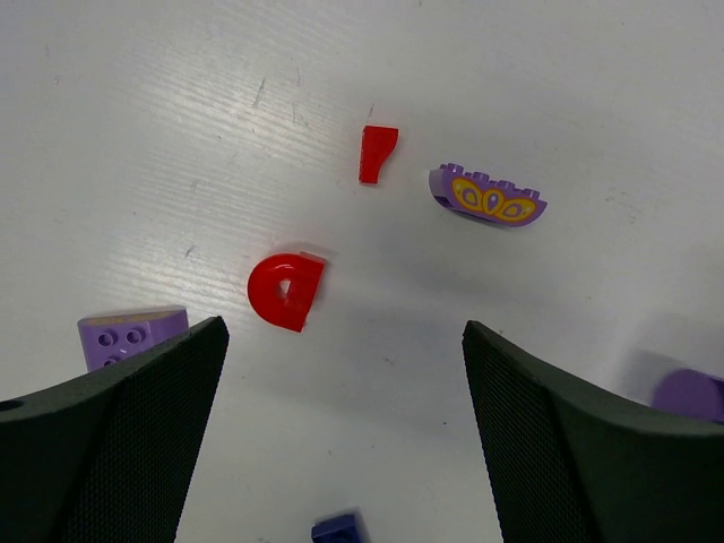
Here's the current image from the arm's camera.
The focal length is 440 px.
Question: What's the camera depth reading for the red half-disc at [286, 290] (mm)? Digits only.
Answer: 268

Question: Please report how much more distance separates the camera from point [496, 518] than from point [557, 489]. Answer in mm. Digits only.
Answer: 243

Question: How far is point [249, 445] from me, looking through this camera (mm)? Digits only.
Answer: 293

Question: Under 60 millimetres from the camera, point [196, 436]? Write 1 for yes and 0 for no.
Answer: 0

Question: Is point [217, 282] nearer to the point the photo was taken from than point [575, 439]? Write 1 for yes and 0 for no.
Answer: 0

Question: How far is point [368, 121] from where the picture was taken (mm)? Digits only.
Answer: 258

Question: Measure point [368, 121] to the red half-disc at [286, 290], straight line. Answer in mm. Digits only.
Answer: 110

